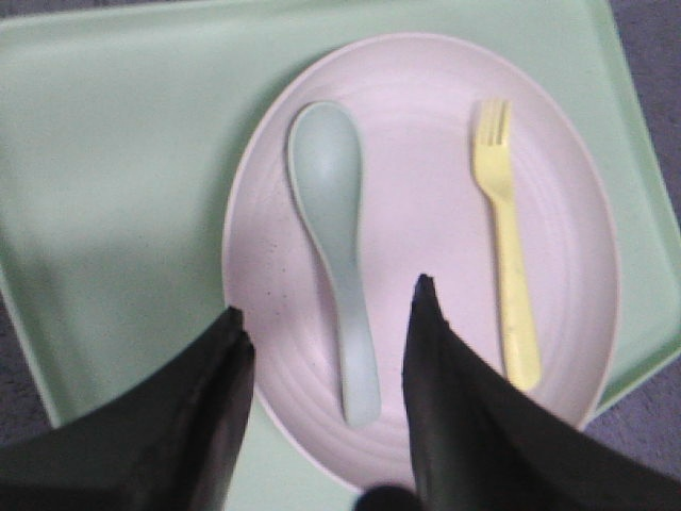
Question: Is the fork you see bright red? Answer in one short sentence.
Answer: No, the fork is pale yellow.

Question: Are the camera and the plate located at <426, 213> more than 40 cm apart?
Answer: No

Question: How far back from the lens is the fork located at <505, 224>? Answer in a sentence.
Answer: That's 29.2 cm.

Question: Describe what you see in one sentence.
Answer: My dark gripper fingers are above a pale pink plate holding a pale blue-green spoon and a yellow fork, set on a light green tray.

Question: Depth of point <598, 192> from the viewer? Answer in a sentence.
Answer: I'd estimate 30.2 cm.

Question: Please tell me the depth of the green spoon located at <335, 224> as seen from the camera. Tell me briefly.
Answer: 24.6 cm or so.

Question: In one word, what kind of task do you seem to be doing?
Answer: Tableware

